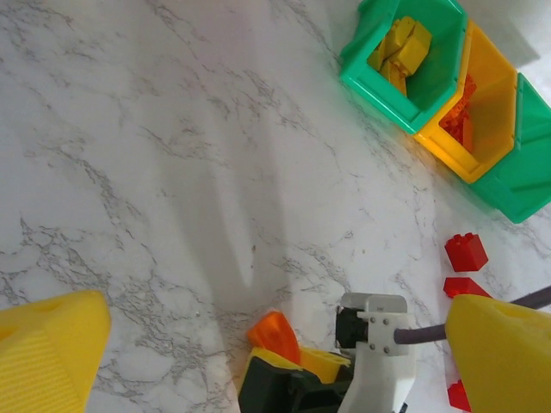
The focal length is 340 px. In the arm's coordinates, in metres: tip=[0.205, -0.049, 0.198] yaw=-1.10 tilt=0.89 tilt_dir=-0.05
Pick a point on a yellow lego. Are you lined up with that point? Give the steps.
Yellow lego: pixel (410, 56)
Going straight down, the gripper lands at: (146, 290)
Offset right in the picture ≈ 0.285 m
Offset up in the picture ≈ 0.288 m
Picture right, in the arm's axes = (cos(yaw), sin(yaw)) = (cos(-1.10), sin(-1.10)) = (0.454, -0.891)
Picture up, in the arm's axes = (-sin(yaw), cos(yaw)) = (0.891, 0.454)
Move = offset right * picture right + offset up * picture up = 0.285 * (0.454, -0.891) + 0.288 * (0.891, 0.454) = (0.386, -0.123) m
Target = tip + move = (0.205, -0.049) + (0.386, -0.123) = (0.591, -0.172) m
Length of the move = sqrt(0.386^2 + (-0.123)^2) = 0.405 m
Lined up (within 0.02 m)? 0.405 >= 0.02, so no
